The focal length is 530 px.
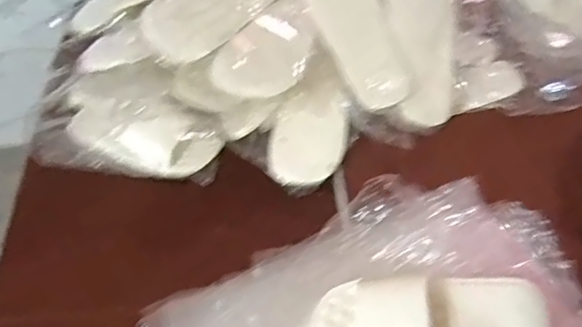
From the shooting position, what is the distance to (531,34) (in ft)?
2.684

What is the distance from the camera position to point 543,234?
25.33 inches

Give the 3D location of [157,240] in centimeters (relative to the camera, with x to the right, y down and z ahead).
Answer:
(-17.4, 10.4, 72.4)

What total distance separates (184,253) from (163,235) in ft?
0.128

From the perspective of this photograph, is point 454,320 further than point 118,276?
No

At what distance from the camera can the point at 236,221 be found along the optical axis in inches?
28.34

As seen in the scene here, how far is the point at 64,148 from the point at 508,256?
0.627m

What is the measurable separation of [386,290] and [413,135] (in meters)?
0.283

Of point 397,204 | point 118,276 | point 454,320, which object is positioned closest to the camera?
point 454,320

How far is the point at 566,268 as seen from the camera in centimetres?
60.9

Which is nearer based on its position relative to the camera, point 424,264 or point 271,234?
point 424,264

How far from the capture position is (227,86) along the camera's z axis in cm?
72.8

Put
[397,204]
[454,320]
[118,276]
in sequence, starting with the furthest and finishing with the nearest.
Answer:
1. [118,276]
2. [397,204]
3. [454,320]

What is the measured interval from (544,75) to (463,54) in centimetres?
13.5

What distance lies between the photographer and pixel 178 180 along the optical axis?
2.491ft

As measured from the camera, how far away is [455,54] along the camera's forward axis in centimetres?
81.7

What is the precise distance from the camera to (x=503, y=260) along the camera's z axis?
1.954 ft

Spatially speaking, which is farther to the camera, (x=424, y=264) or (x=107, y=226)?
(x=107, y=226)

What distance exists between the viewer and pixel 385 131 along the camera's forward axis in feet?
2.422

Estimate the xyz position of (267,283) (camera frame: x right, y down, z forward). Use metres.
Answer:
(-0.025, 0.137, 0.603)

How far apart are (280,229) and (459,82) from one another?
361 millimetres

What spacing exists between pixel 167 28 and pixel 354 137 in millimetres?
284

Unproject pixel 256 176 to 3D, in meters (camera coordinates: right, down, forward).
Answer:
(-0.045, 0.019, 0.732)
